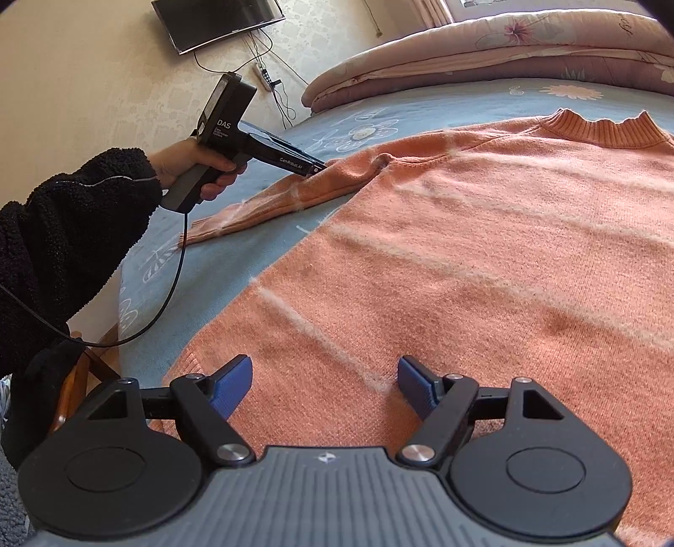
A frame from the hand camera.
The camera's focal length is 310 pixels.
When point (121, 59) and the orange sweater at (484, 260) are compared by distance to the camera, the closer is the orange sweater at (484, 260).
Point (207, 340) has a depth from the camera of 25cm.
Comparing point (263, 381) and point (218, 330), the more distant object is point (218, 330).
Given point (255, 421) and point (259, 346), the farther one from the lens is point (259, 346).
The photo places point (485, 220) at a depth of 22cm.
